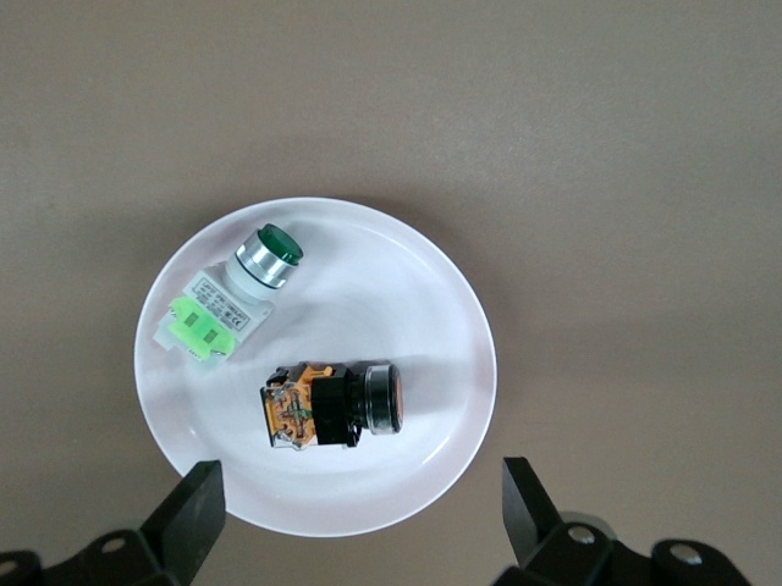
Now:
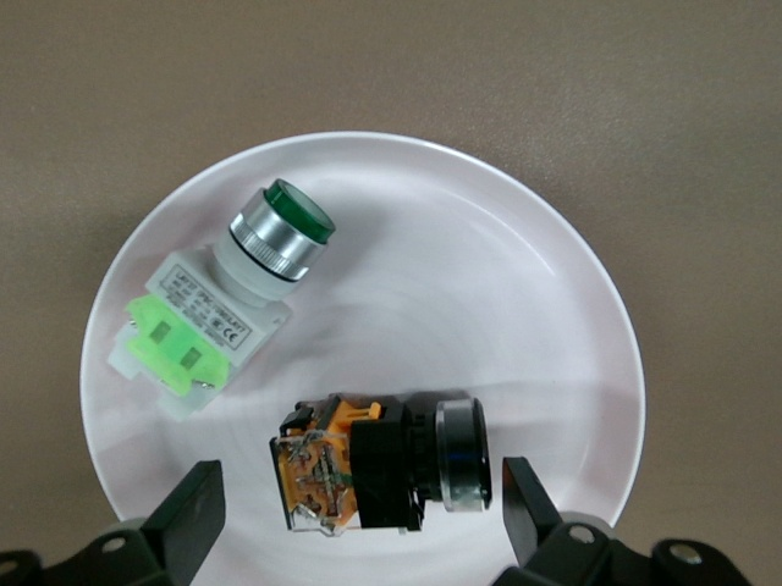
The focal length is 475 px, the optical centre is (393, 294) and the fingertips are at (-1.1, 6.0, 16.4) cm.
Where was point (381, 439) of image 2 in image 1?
[331, 388]
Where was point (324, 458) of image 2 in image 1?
[294, 400]
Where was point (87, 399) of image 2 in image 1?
[138, 363]
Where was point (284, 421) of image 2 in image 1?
[269, 378]
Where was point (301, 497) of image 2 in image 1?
[279, 425]
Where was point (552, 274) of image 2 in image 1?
[443, 286]
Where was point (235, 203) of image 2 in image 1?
[239, 235]
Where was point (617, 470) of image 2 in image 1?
[482, 413]
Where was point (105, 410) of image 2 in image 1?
[151, 370]
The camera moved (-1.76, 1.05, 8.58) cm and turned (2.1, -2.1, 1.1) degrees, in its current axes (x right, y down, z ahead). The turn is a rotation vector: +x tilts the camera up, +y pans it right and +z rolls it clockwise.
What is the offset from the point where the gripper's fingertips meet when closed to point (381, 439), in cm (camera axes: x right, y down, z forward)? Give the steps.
Same point in image 1: (331, 388)
Lens distortion: small
Without the rotation = (331, 388) rotated by (-2.1, 2.1, -1.1) degrees = (350, 407)
Shift in y = 407 - 439 = -32 px
Pixels from centre = 407 - 294 = 113 px
Depth = (focal length * move down - pixels from centre * move ahead) / shift = (475 * 1.05 - 113 * 8.58) / (-32) = (498.75 - 969.54) / (-32) = -470.79 / (-32) = 14.7 cm
Right of the camera = (x - centre x) * depth / focal length = (381 - 393) * 14.7 / 475 = -0.4 cm
Down from the camera = (y - centre y) * depth / focal length = (439 - 294) * 14.7 / 475 = 4.5 cm
Offset = (right, down, depth) - fingertips = (-0.4, 4.5, 14.7) - (-1.1, 6.0, 16.4) = (0.7, -1.5, -1.7) cm
Between the fingers? maybe
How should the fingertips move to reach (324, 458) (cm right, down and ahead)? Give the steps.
Same point in image 1: (294, 400)
Lens distortion: small
Without the rotation = (294, 400) rotated by (-2.1, 2.1, -1.1) degrees = (313, 419)
Shift in y = 419 - 458 = -39 px
Pixels from centre = 419 - 294 = 125 px
Depth = (focal length * move down - pixels from centre * move ahead) / shift = (475 * 1.05 - 125 * 8.58) / (-39) = (498.75 - 1072.5) / (-39) = -573.75 / (-39) = 14.7 cm
Right of the camera = (x - centre x) * depth / focal length = (324 - 393) * 14.7 / 475 = -2.1 cm
Down from the camera = (y - centre y) * depth / focal length = (458 - 294) * 14.7 / 475 = 5.1 cm
Offset = (right, down, depth) - fingertips = (-2.1, 5.1, 14.7) - (-1.1, 6.0, 16.4) = (-1.0, -0.9, -1.7) cm
Between the fingers? maybe
